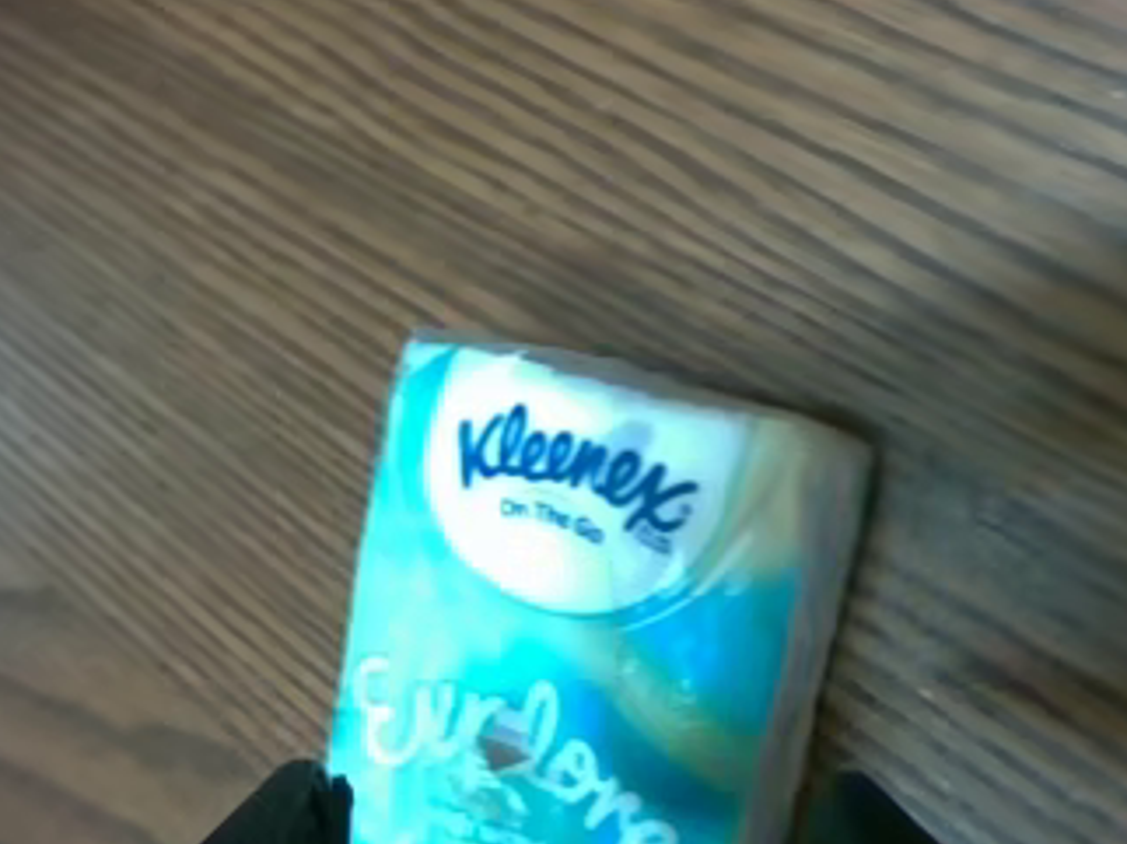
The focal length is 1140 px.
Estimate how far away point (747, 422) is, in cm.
11.4
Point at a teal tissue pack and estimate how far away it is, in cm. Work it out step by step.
Position in the image: (617, 513)
Endpoints: (349, 655), (802, 760)
Apparent size = √((802 − 349)² + (760 − 655)²) = 465 px
Actual size ≈ 5.2 cm
Depth = focal length × actual size ÷ apparent size = 1140 × 5.2 ÷ 465 = 12.7 cm
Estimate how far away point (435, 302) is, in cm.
16.0
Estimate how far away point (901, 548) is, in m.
0.131
